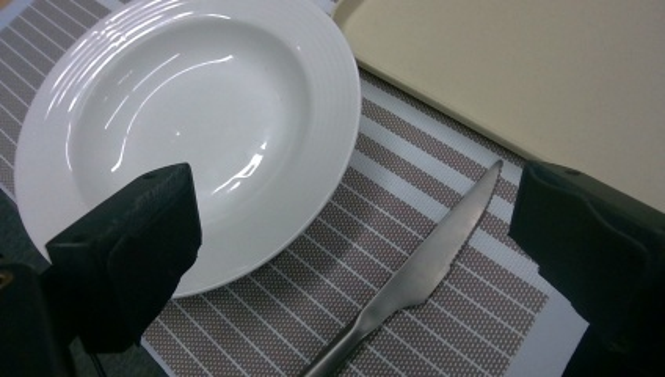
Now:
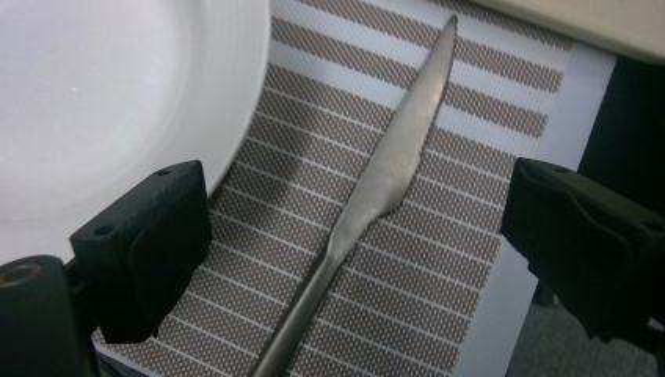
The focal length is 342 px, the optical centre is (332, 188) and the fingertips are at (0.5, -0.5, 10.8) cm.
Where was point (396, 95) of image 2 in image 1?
[440, 211]
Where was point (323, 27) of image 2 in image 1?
[394, 147]
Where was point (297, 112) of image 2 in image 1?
[358, 205]
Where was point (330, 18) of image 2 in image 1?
[400, 141]
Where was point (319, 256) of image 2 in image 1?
[346, 327]
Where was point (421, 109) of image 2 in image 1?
[458, 227]
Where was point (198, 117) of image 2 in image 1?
[285, 193]
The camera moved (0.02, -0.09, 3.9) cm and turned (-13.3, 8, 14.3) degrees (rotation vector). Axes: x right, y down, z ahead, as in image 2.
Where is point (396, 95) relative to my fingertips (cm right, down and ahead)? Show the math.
Same point in image 1: (440, 211)
Lens distortion: small
Without the rotation = (440, 211) rotated by (13.3, -8, -14.3) degrees = (384, 111)
Parallax in y = 111 - 95 = 16 px
Pixels from centre = 111 - 188 = -77 px
Depth = (focal length * move down - pixels from centre * move ahead) / parallax = (342 * (-0.09) - (-77) * 3.9) / 16 = (-30.78 - (-300.3)) / 16 = 269.52 / 16 = 16.8 cm
Right of the camera = (x - centre x) * depth / focal length = (396 - 332) * 16.8 / 342 = 3.1 cm
Down from the camera = (y - centre y) * depth / focal length = (95 - 188) * 16.8 / 342 = -4.6 cm
From the fingertips = (right, down, depth) - fingertips = (3.1, -4.6, 16.8) - (0.5, -0.5, 10.8) = (2.6, -4.1, 6.0) cm
Between the fingers? no
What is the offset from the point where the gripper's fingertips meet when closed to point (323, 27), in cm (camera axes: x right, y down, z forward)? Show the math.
Same point in image 1: (394, 147)
Lens distortion: small
Without the rotation = (394, 147) rotated by (13.3, -8, -14.3) degrees = (325, 55)
Parallax in y = 55 - 27 = 28 px
Pixels from centre = 55 - 188 = -133 px
Depth = (focal length * move down - pixels from centre * move ahead) / parallax = (342 * (-0.09) - (-133) * 3.9) / 28 = (-30.78 - (-518.7)) / 28 = 487.92 / 28 = 17.4 cm
Right of the camera = (x - centre x) * depth / focal length = (323 - 332) * 17.4 / 342 = -0.5 cm
Down from the camera = (y - centre y) * depth / focal length = (27 - 188) * 17.4 / 342 = -8.2 cm
From the fingertips = (right, down, depth) - fingertips = (-0.5, -8.2, 17.4) - (0.5, -0.5, 10.8) = (-1.0, -7.7, 6.6) cm
Between the fingers? no
